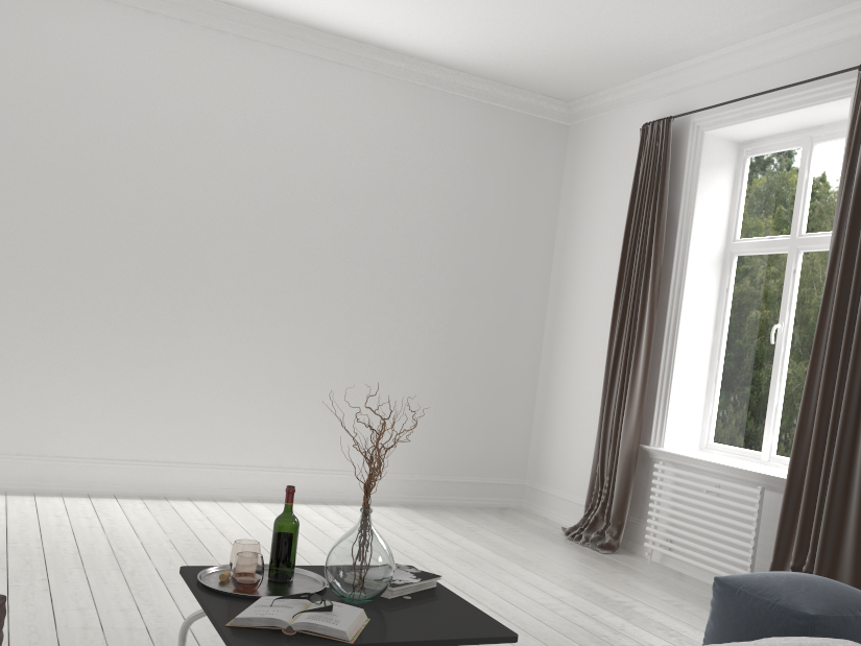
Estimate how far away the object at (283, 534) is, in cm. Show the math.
Edges: (290, 485), (280, 583)
True span ~ 31.6 cm
Apparent span = sqrt((290 - 280)**2 + (583 - 485)**2) = 99 px
Focal length ~ 930 px
Depth = focal length * true span / apparent span = 930 * 31.6 / 99 = 296.8 cm
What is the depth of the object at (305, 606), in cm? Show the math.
Edges: (273, 612), (332, 603)
True span ~ 16.6 cm
Apparent span = sqrt((332 - 273)**2 + (612 - 603)**2) = 60 px
Depth = focal length * true span / apparent span = 930 * 16.6 / 60 = 257.3 cm
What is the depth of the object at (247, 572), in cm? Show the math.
Edges: (247, 551), (247, 593)
True span ~ 12.7 cm
Apparent span = 593 - 551 = 42 px
Depth = focal length * true span / apparent span = 930 * 12.7 / 42 = 281.2 cm
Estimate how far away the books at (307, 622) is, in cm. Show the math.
Edges: (243, 610), (364, 627)
True span ~ 33.7 cm
Apparent span = sqrt((364 - 243)**2 + (627 - 610)**2) = 122 px
Depth = focal length * true span / apparent span = 930 * 33.7 / 122 = 256.9 cm
